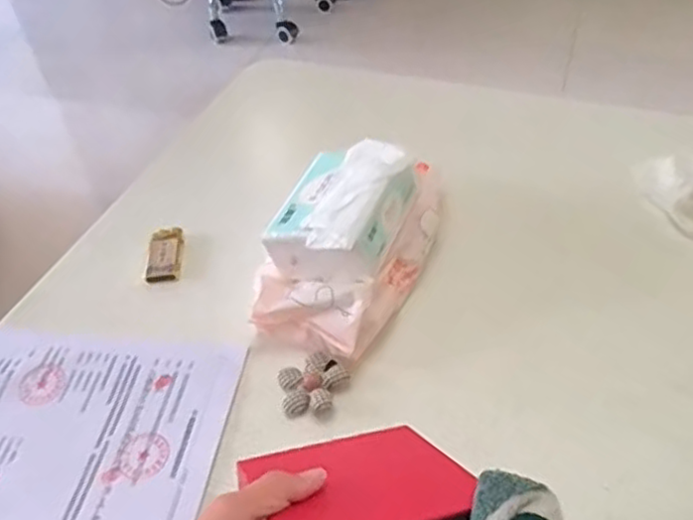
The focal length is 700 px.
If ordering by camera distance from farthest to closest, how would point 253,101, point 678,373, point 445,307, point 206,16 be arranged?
point 206,16 > point 253,101 > point 445,307 > point 678,373

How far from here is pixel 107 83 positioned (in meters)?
2.116

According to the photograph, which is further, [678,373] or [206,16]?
[206,16]

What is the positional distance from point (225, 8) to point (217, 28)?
58mm

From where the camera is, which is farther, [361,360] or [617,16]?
[617,16]

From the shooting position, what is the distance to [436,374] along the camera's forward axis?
613mm

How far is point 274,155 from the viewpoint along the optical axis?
1.029 metres

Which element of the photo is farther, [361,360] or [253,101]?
[253,101]

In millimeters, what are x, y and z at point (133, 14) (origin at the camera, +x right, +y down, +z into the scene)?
(-662, -763, 2178)

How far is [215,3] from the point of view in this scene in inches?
75.27

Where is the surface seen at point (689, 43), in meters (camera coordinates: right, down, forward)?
(0.967, -0.611, 1.976)

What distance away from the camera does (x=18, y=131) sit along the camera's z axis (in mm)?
1996

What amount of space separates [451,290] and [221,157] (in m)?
0.466

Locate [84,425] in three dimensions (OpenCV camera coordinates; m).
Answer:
(-0.227, 0.143, 0.608)

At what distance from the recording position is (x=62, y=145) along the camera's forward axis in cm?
206.2

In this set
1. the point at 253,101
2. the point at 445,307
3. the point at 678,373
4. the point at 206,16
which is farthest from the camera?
the point at 206,16

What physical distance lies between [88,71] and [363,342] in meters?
1.832

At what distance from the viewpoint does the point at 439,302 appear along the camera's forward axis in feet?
2.203

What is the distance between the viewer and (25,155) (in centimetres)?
200.7

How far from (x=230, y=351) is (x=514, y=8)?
1.768 m

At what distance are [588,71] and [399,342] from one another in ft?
5.471

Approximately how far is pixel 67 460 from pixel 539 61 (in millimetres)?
1848

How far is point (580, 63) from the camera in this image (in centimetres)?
204.3
